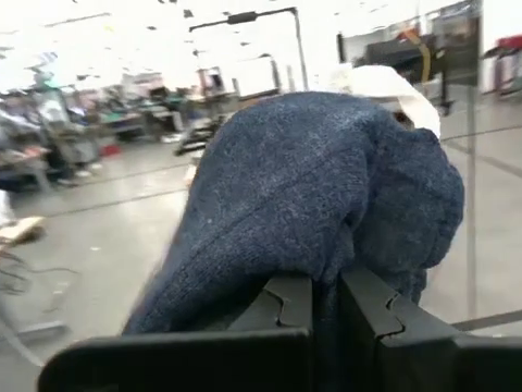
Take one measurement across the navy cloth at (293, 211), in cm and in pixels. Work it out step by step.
Real size ≈ 8.4 cm
Opposite edges: (184, 213), (462, 209)
Size in the image = sqrt((462 - 184)^2 + (213 - 209)^2) = 278 px
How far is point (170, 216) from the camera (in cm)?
432.6
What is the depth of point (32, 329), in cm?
252.0
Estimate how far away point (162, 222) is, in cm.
418.0
